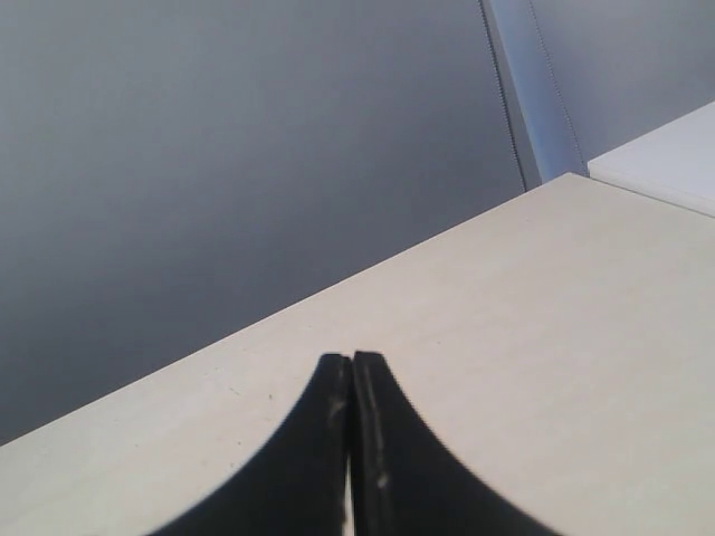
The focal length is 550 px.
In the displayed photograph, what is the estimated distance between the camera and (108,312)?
921mm

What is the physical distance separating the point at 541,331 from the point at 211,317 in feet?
2.15

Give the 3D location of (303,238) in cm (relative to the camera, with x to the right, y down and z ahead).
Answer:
(-9.4, -1.2, 97.8)

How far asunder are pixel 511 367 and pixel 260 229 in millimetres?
600

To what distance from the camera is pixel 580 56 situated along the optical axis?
3.102 ft

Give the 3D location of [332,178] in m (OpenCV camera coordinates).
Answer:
(-0.041, -0.117, 0.960)

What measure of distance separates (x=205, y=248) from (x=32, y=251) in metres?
0.26

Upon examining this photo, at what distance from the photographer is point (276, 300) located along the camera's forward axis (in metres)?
1.00

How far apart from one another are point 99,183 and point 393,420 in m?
0.88

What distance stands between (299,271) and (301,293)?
4.1 centimetres

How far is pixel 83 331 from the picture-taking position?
3.019 ft

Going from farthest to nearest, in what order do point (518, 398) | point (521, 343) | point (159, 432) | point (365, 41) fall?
point (365, 41)
point (159, 432)
point (521, 343)
point (518, 398)

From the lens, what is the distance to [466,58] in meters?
0.95

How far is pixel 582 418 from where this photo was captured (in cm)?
36.7

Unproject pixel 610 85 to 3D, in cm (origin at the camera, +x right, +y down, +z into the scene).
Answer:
(44.3, -27.8, 96.7)

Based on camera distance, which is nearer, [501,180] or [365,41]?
[365,41]

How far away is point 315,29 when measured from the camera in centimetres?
88.0

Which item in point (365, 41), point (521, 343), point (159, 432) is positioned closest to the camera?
point (521, 343)

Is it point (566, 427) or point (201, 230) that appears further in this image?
point (201, 230)

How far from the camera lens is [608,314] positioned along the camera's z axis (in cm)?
44.7

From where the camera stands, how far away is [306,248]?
0.98 meters

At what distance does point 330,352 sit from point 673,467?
0.33 metres

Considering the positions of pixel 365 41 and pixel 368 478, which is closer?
pixel 368 478
